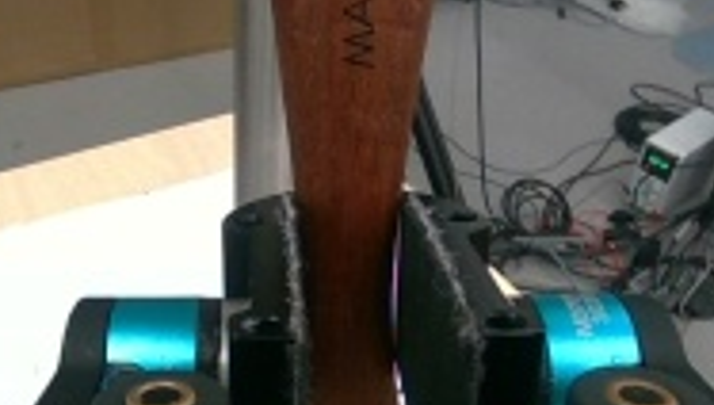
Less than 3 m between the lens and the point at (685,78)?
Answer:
yes
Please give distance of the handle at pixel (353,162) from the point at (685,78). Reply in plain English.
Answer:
Around 2.35 m, point to point.
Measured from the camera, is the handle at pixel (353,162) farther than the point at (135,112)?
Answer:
no
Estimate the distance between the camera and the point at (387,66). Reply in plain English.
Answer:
It's roughly 0.09 m from the lens.
